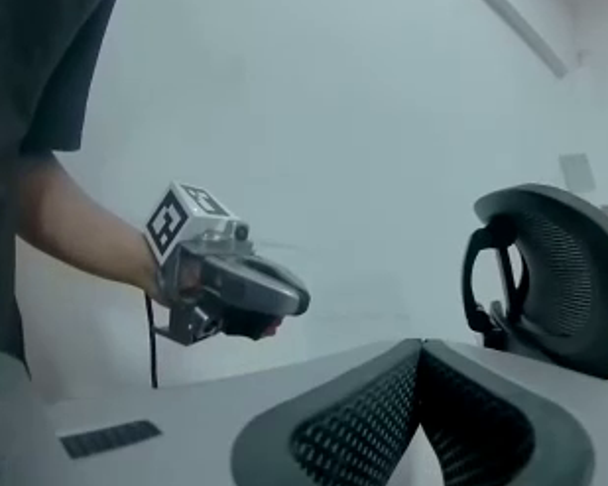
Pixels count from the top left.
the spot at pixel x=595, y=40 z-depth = 90.2 centimetres.
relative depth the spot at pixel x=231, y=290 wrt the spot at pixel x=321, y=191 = -40.1 centimetres.
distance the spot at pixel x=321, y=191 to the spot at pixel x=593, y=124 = 151.3 centimetres.
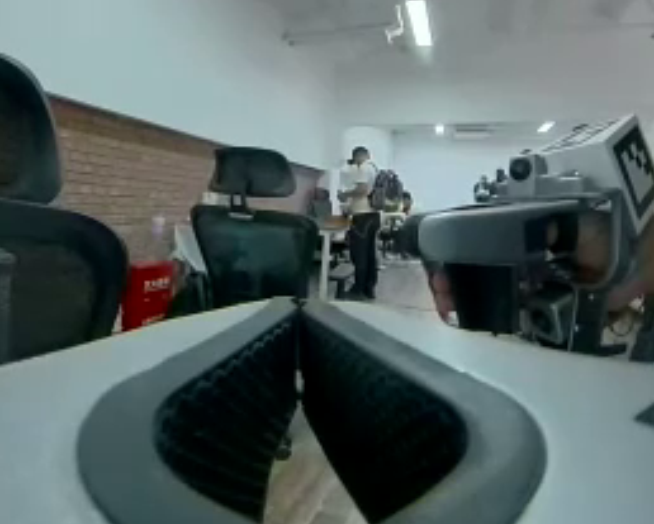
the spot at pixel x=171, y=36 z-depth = 219.9 centimetres.
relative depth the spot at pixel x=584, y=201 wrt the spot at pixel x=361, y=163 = -401.7 centimetres.
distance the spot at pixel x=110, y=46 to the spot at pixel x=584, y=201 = 238.8 centimetres.
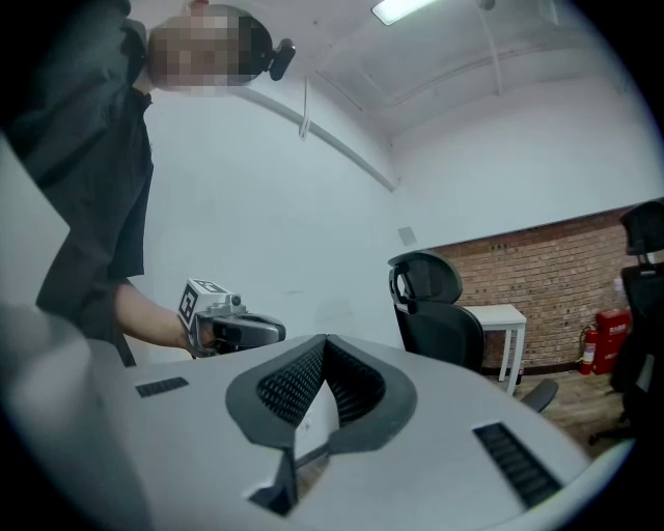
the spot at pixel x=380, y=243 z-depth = 129.6 centimetres.
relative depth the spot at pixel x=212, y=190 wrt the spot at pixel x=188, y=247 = 7.9 centimetres.
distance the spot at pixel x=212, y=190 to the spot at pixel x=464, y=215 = 206.6 centimetres.
